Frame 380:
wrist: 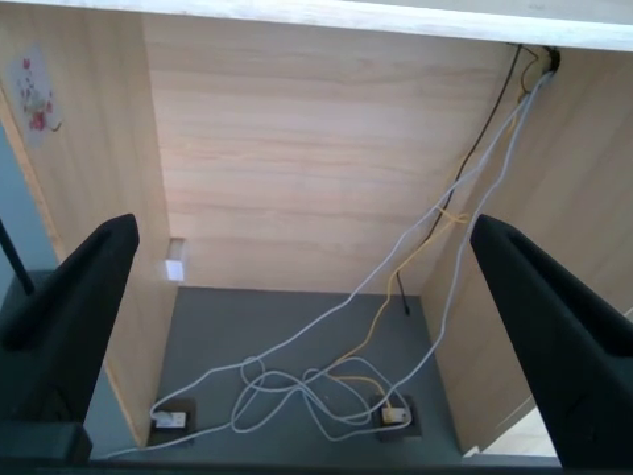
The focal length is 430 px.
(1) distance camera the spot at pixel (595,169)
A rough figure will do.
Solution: 75cm
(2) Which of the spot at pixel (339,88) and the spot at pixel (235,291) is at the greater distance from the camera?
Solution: The spot at pixel (235,291)
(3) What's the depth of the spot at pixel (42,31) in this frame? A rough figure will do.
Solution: 42cm
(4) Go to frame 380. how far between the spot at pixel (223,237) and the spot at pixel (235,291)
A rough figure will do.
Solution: 21cm
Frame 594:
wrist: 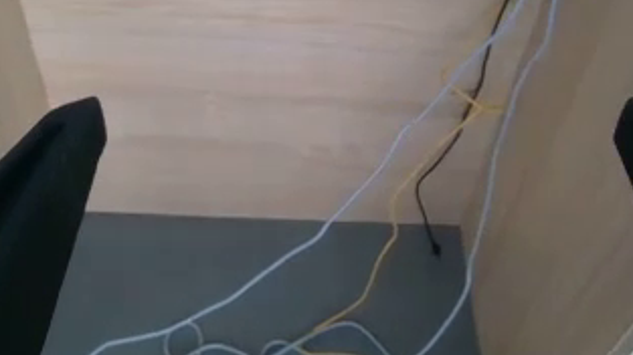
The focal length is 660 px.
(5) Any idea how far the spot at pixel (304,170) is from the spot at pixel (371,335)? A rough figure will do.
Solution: 31cm
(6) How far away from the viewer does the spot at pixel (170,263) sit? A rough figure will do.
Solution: 123cm
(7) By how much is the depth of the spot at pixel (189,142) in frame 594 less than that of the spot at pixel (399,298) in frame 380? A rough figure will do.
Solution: 18cm
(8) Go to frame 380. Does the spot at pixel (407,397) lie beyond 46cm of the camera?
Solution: Yes
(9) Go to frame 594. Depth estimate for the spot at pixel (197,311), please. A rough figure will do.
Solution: 118cm
